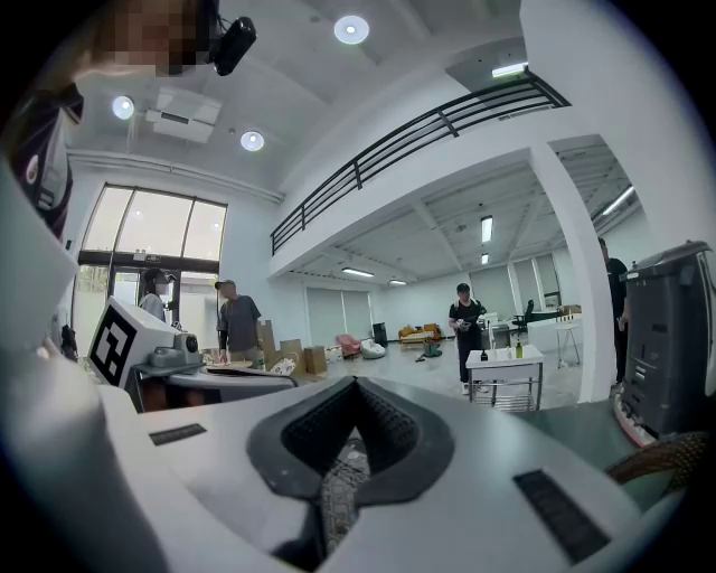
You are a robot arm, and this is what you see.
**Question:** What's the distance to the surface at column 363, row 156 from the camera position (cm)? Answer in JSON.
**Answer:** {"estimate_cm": 219.9}

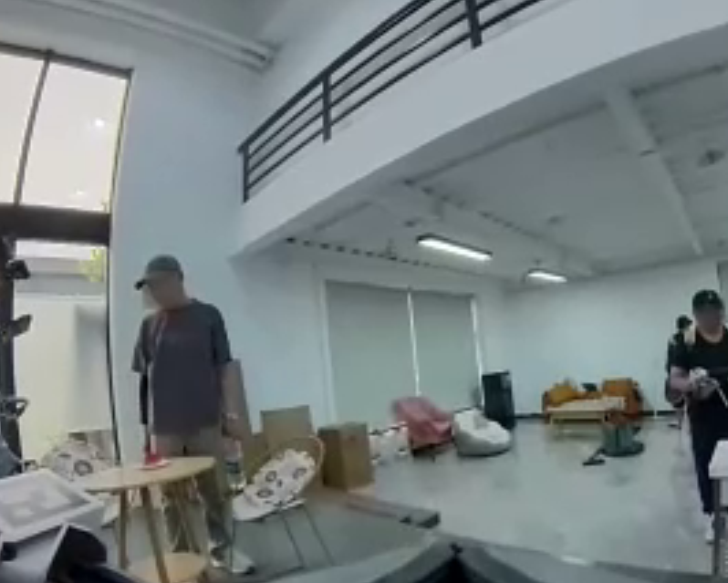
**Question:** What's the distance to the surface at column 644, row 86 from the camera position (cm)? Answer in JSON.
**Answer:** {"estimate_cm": 193.0}

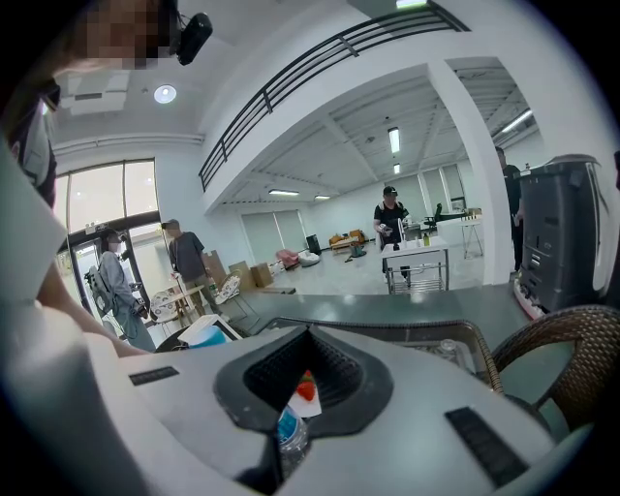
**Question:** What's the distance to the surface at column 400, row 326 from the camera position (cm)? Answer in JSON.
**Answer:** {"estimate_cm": 28.6}

